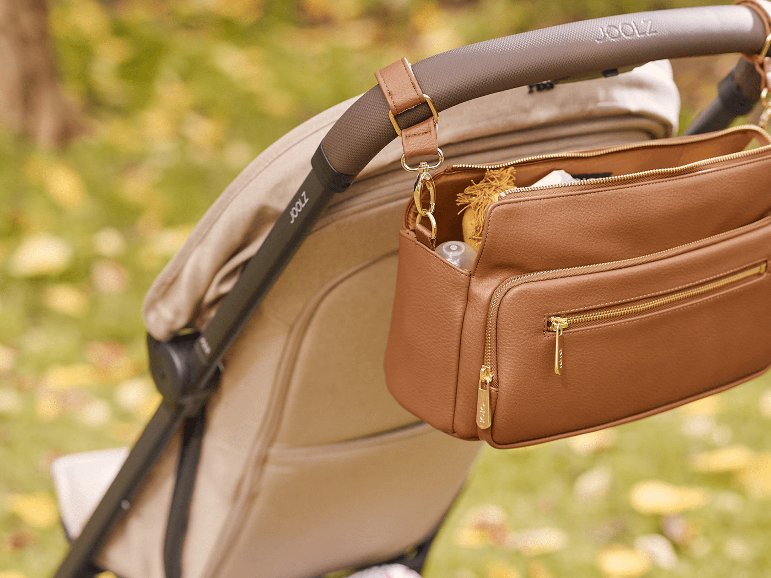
Question: Do you know how wide the black plastic joint near <179, 372> is?
Answer: Around 57 millimetres

Question: Compare the depth of the grey handlebar grip near <542, 65> and the black plastic joint near <179, 372>. Which is farther?
Answer: The black plastic joint

Question: The beige fabric seat near <328, 360> — depth?
Answer: Around 1192 millimetres

Question: How far off is the gold zipper near <621, 149> from whoever took this picture?
Answer: Around 1065 millimetres

